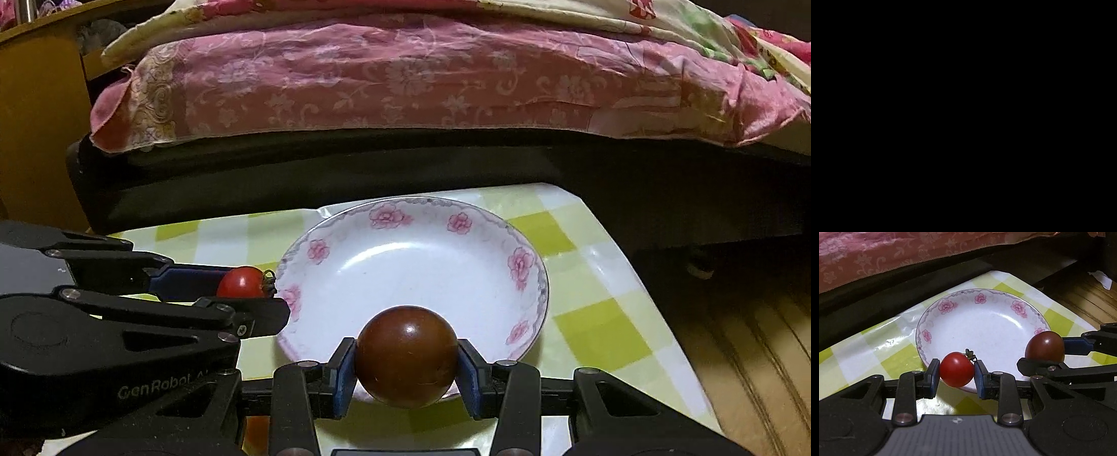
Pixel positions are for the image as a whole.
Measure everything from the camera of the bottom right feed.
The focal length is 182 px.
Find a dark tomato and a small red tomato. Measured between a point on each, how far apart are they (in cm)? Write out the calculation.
Dark tomato: pixel (1045, 346), depth ≈ 15.0 cm
Small red tomato: pixel (957, 369), depth ≈ 13.4 cm
Offset in the image plane ≈ 8.1 cm
Depth offset = 15.0 − 13.4 = 1.6 cm
Straight-line distance = √(offset in the image plane² + depth offset²) = √(8.1² + 1.6²) = 8.3 cm
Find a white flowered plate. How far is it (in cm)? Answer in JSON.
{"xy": [987, 327], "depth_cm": 27.2}
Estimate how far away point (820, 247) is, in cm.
19.4
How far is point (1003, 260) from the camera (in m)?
0.40
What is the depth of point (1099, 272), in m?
1.01
